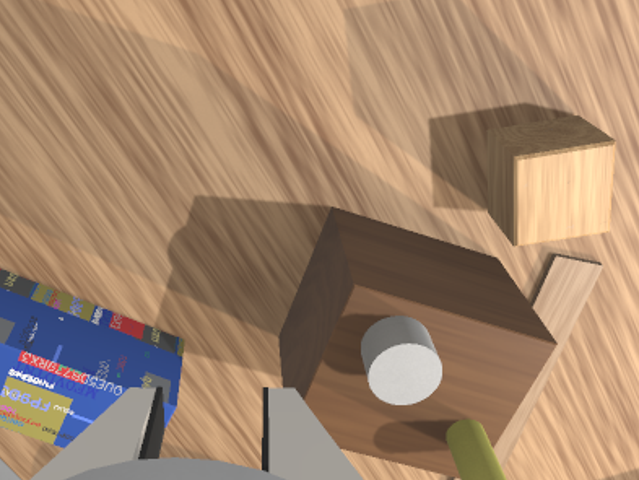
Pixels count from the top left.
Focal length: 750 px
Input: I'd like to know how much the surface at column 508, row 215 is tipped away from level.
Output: about 88°
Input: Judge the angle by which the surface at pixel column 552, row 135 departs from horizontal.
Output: about 90°
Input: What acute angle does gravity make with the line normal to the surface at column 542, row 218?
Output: about 0°
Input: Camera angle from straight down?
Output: about 25°
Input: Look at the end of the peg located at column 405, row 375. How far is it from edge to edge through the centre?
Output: about 0.023 m
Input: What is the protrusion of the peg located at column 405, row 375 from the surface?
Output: about 0.016 m
